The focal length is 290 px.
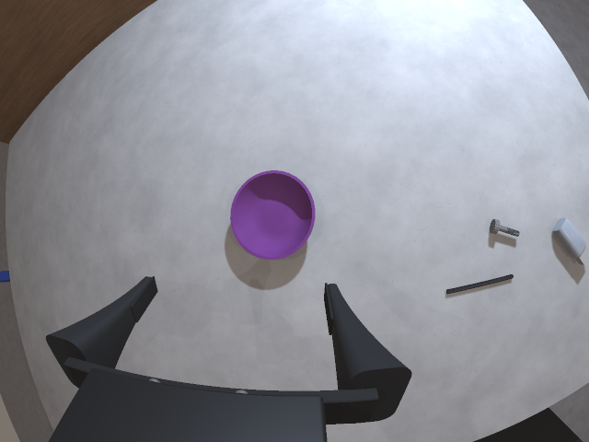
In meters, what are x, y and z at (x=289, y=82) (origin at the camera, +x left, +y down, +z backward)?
(0.006, -0.163, -0.316)

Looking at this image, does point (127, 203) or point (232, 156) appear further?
point (127, 203)

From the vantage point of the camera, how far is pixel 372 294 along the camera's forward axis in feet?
0.901

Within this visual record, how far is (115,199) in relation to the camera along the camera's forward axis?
1.223 ft

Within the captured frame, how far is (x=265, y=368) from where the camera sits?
29.5cm

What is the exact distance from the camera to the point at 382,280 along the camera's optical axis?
0.273 metres

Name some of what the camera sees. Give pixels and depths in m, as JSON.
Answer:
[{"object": "bolt", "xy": [502, 228], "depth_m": 0.236}, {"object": "bowl", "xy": [272, 215], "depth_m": 0.303}, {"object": "plug", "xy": [571, 240], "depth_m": 0.203}]

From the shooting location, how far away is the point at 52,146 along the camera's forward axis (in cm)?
44.6

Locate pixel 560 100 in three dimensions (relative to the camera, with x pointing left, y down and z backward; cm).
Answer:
(-32.5, -14.7, -22.8)

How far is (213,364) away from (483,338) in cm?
30.7

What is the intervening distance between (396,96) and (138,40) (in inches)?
17.80

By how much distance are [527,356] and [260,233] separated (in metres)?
0.331

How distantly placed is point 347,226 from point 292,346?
0.457ft

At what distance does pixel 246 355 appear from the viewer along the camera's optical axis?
0.991 ft

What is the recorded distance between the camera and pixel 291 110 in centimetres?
31.2

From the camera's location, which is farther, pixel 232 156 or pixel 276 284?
pixel 232 156

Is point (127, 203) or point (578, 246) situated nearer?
point (578, 246)

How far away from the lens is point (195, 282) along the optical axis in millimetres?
325
